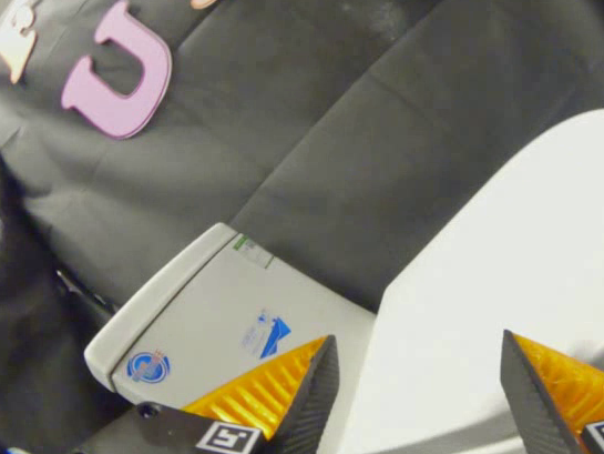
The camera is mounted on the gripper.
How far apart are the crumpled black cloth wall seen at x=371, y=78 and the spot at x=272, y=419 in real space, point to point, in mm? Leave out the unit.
629

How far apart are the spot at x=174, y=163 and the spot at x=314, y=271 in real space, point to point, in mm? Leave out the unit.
375

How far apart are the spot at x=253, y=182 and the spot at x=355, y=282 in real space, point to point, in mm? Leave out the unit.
292

